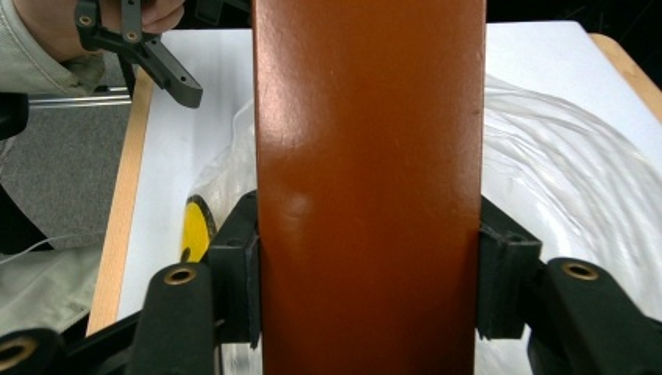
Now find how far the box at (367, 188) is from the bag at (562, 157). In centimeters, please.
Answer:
16.9
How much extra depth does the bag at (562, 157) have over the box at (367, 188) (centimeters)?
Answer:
11.6
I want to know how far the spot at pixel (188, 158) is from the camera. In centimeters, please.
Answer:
28.8
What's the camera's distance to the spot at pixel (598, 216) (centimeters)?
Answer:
17.4
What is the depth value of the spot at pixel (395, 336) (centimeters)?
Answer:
7.7
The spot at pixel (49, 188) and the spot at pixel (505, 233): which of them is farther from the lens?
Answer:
spot at pixel (49, 188)
